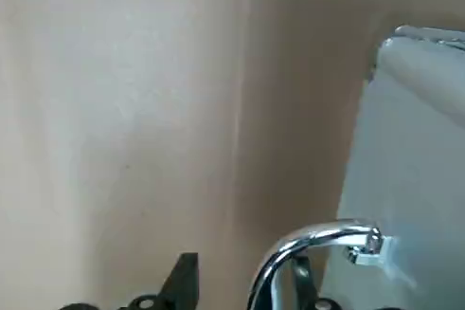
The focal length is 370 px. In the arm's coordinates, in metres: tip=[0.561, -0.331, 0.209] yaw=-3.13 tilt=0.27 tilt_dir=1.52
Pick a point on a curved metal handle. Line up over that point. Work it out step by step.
Curved metal handle: at (314, 234)
Where the gripper would land: (262, 121)
Error right in the picture ≈ 0.031 m
Error up in the picture ≈ 0.010 m, ignoring height (the point only appears below the landing spot because of the viewpoint)
Picture right, in the arm's axes = (cos(yaw), sin(yaw)) = (cos(-3.13), sin(-3.13)) = (-1.000, -0.012)
Picture up, in the arm's axes = (-sin(yaw), cos(yaw)) = (0.012, -1.000)
Move = error right × picture right + error up × picture up = 0.031 × (-1.000, -0.012) + 0.010 × (0.012, -1.000) = (-0.031, -0.010) m
Target = tip + move = (0.561, -0.331) + (-0.031, -0.010) = (0.530, -0.341) m
Distance to move = √((-0.031)² + (-0.010)²) = 0.033 m
Lined up already (within 0.02 m)? 0.033 ≥ 0.02, so no
